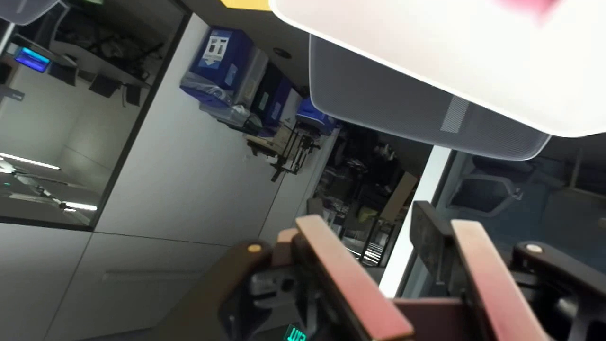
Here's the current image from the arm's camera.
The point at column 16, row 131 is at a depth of 12.3 ft.
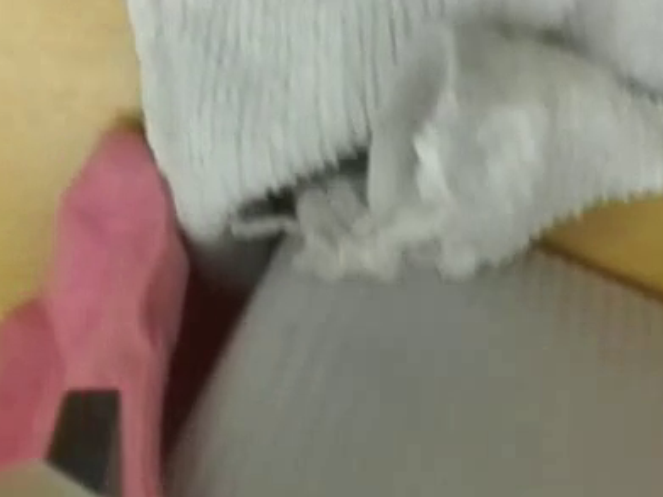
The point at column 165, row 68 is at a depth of 1.1 ft.
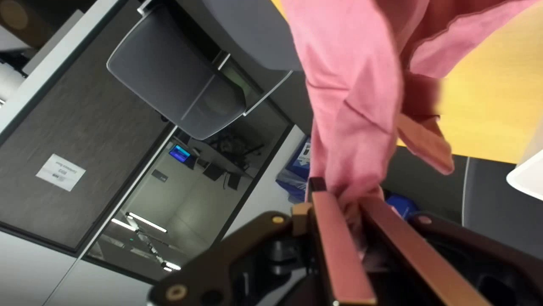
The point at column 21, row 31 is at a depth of 7.5 ft.
